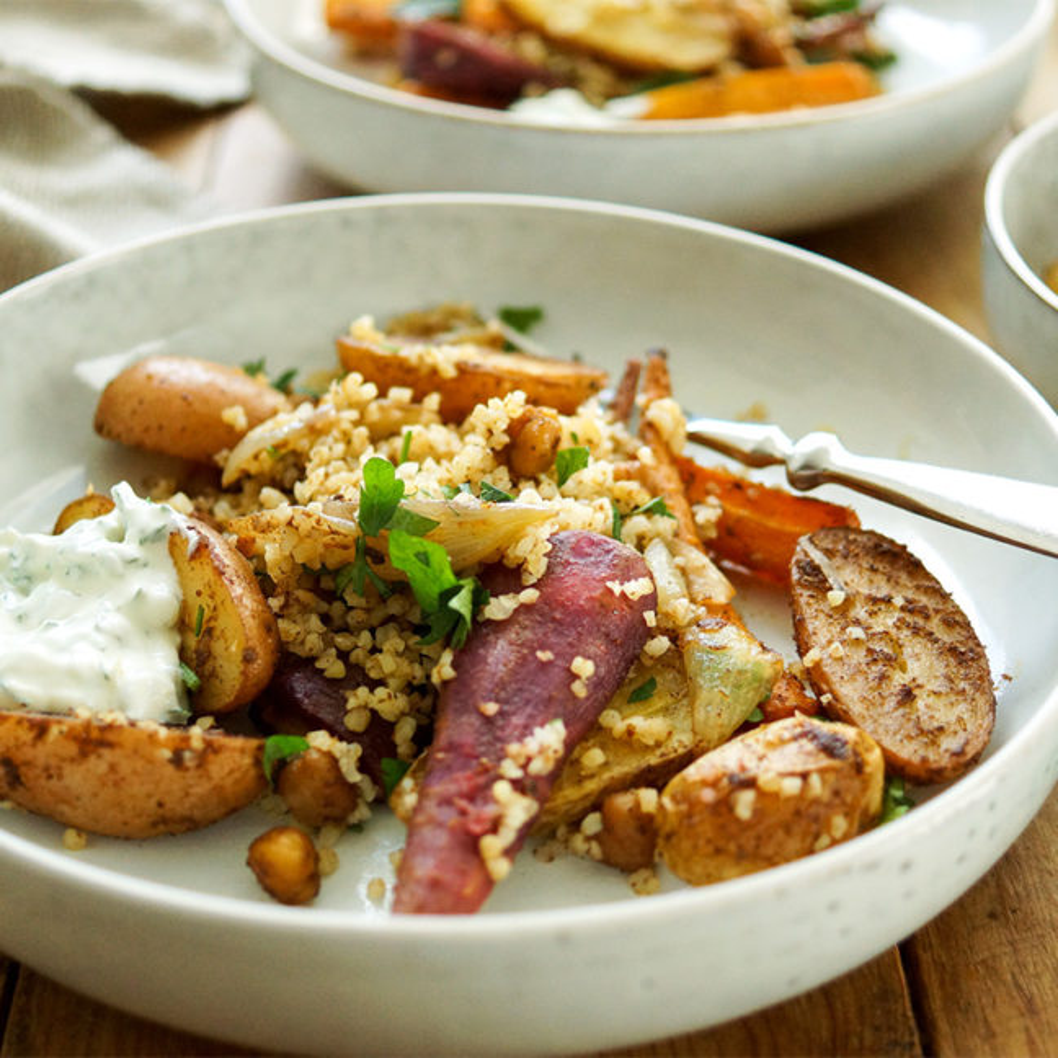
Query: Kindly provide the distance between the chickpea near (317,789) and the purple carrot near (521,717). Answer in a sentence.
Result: Measured point to point, the chickpea near (317,789) and the purple carrot near (521,717) are 0.041 metres apart.
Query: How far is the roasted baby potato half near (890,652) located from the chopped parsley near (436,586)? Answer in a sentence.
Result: Taking depth into account, the roasted baby potato half near (890,652) and the chopped parsley near (436,586) are 0.092 metres apart.
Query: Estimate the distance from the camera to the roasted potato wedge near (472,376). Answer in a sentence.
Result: The roasted potato wedge near (472,376) is at a depth of 0.448 metres.
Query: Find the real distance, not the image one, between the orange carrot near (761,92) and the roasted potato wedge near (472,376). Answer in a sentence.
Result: The orange carrot near (761,92) and the roasted potato wedge near (472,376) sit about 0.218 metres from each other.
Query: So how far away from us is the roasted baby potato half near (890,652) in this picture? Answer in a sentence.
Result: The roasted baby potato half near (890,652) appears at a camera distance of 0.387 metres.
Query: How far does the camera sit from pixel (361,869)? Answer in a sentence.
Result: Measured from the camera, pixel (361,869) is 0.364 metres away.
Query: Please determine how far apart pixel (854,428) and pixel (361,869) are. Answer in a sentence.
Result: Pixel (361,869) lies at a distance from pixel (854,428) of about 0.181 metres.
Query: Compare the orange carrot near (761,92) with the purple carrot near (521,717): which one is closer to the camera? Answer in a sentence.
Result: Depth-wise, of the orange carrot near (761,92) and the purple carrot near (521,717), the nearer is the purple carrot.
